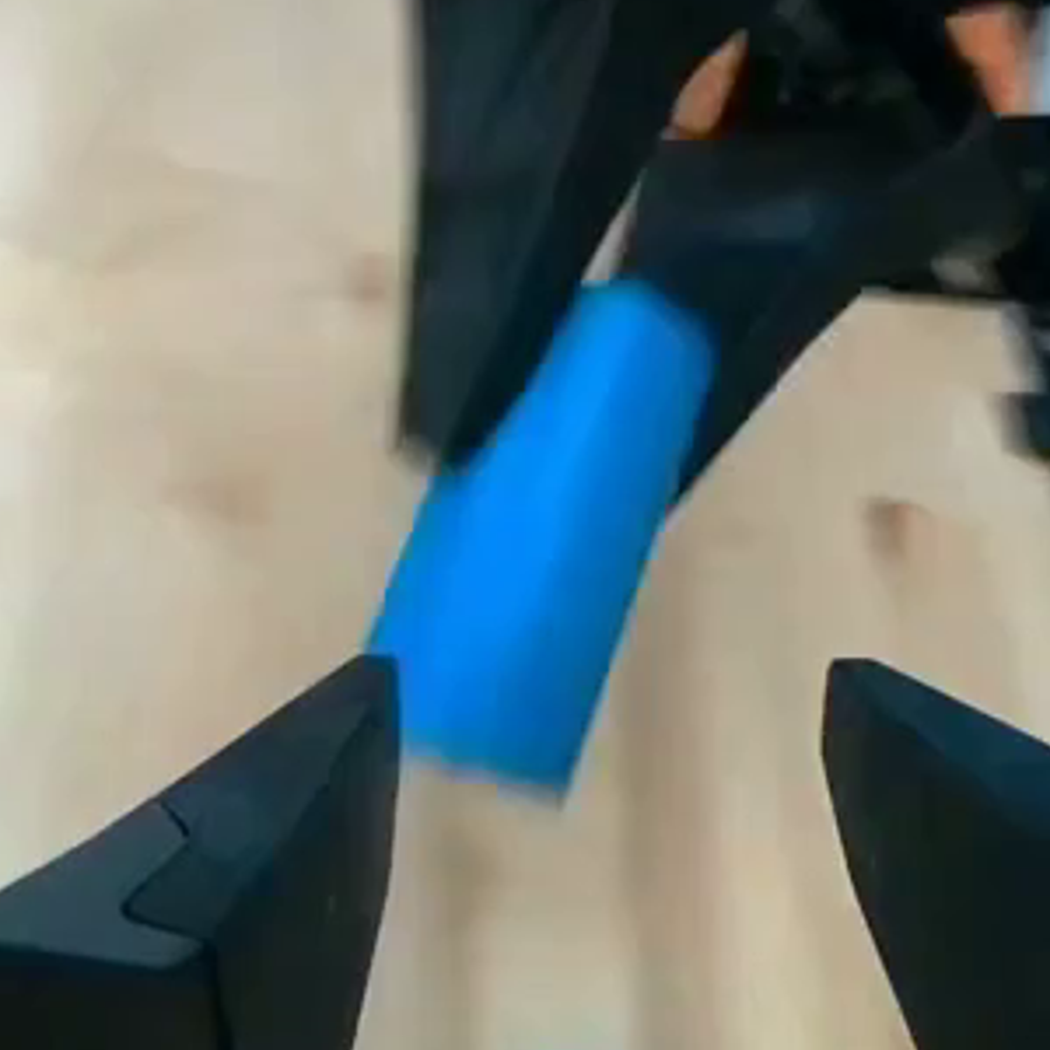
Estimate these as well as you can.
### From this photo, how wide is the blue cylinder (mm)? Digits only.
28

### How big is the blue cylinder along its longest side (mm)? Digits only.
61

